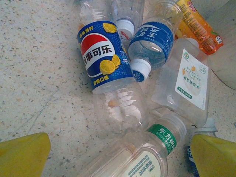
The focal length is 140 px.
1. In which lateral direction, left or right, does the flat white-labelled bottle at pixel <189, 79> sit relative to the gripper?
right
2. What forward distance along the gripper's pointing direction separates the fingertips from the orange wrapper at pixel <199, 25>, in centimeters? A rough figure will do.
24 centimeters
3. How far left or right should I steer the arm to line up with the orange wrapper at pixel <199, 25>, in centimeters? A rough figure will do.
15 centimeters right
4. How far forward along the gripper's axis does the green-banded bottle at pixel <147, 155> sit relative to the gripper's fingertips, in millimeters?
33 millimeters
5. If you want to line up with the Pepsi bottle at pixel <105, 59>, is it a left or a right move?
left
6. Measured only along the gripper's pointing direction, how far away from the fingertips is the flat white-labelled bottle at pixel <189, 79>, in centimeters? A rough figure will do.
14 centimeters
